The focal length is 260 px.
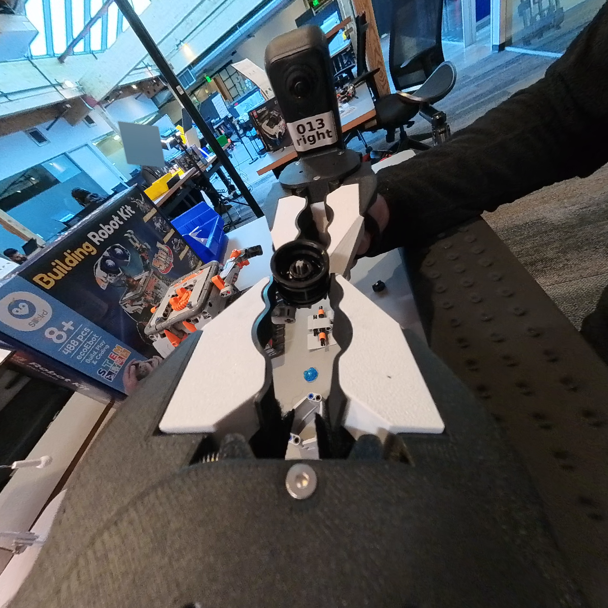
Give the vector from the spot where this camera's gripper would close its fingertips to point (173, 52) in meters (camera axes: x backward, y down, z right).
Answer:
(-4.835, -4.909, -2.560)

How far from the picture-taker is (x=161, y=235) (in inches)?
19.10

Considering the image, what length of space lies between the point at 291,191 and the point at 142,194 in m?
0.395

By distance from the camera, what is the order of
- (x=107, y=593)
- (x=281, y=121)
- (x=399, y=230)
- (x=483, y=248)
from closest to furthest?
(x=107, y=593)
(x=483, y=248)
(x=399, y=230)
(x=281, y=121)

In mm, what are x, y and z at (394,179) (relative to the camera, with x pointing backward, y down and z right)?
(-299, -146, 106)

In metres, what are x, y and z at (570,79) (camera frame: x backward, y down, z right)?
(-0.244, -0.214, 0.255)

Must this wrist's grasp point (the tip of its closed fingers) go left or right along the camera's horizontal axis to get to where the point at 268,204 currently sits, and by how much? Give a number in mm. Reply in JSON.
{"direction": "left", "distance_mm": 30}

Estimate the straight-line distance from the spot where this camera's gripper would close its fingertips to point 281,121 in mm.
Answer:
1795

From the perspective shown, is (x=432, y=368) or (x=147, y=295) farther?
(x=147, y=295)

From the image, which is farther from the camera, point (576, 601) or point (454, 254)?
point (454, 254)

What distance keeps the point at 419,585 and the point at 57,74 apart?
798.5 cm

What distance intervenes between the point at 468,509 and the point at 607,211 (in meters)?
1.679

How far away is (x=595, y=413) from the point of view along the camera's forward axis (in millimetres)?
152

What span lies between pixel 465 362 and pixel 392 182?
21.2 cm

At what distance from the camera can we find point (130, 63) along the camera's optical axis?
4.947m

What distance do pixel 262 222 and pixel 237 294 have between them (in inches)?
16.28

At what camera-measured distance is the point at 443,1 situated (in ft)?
4.998

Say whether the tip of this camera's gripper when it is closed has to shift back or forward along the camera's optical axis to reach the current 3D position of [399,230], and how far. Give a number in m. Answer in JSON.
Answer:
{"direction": "forward", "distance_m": 0.156}

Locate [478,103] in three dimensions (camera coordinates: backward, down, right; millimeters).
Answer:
(-2285, -1794, 1565)

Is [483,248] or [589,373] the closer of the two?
[589,373]

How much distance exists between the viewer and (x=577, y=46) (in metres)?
0.240

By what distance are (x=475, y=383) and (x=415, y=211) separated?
204 millimetres

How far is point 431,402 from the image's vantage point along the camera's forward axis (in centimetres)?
6.8

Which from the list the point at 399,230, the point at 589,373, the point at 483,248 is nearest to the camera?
the point at 589,373

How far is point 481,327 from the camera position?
215mm

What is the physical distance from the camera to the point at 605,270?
3.037ft

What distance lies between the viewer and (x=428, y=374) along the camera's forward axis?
7.6 centimetres
